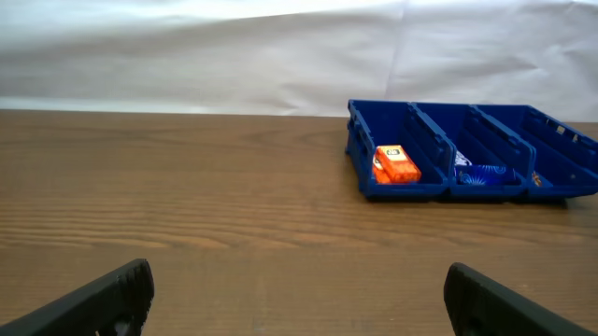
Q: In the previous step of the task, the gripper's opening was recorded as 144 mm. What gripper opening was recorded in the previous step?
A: The recorded gripper opening was 144 mm.
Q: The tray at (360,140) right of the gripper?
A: yes
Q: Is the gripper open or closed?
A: It is open
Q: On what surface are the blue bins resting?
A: The blue bins are resting on a brown wooden table.
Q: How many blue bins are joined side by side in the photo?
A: Three blue bins
